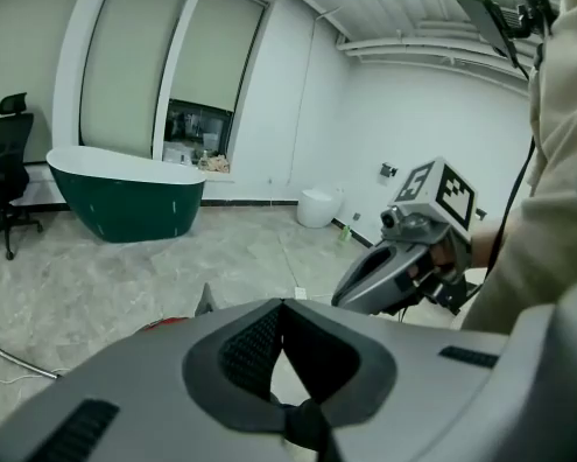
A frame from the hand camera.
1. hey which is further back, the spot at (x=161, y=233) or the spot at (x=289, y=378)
spot at (x=161, y=233)
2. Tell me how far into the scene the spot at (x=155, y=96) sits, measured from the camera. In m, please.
1.14
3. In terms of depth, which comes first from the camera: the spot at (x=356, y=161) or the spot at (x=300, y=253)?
spot at (x=300, y=253)
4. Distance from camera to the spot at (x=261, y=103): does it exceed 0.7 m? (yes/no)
yes
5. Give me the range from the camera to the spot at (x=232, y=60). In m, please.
1.35
